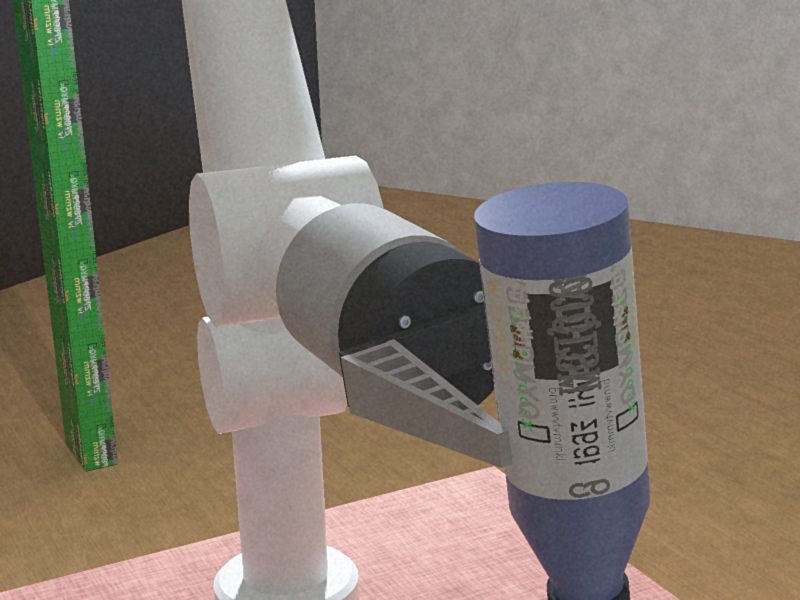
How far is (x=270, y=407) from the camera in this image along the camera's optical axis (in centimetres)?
88.0

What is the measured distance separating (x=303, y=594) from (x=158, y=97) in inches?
141.38

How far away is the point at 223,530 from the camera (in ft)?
8.305

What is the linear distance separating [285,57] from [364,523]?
0.462m

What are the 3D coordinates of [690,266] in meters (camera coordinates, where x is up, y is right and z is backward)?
(0.094, 0.819, -3.951)

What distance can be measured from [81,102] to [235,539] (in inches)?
126.59

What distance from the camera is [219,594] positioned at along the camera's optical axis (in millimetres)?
939

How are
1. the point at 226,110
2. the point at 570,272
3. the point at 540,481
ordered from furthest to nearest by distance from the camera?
the point at 226,110 > the point at 540,481 > the point at 570,272

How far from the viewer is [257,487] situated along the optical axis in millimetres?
909

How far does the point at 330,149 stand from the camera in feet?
16.621

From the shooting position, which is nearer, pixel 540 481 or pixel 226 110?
pixel 540 481

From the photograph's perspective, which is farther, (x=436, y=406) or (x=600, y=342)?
(x=436, y=406)

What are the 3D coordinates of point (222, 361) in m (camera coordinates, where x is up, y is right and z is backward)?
(-0.038, -0.109, -0.864)

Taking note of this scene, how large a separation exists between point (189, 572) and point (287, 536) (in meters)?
0.150

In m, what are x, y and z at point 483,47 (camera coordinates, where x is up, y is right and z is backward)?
(0.825, 0.273, -4.583)

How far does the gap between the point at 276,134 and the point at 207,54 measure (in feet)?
0.288

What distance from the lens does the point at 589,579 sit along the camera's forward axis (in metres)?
0.490

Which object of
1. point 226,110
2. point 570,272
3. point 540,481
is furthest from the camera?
point 226,110

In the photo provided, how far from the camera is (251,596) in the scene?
3.051 ft

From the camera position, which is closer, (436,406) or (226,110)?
(436,406)

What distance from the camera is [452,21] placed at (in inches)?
182.01

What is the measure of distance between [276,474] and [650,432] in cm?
206.8

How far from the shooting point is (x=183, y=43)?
441.2 cm
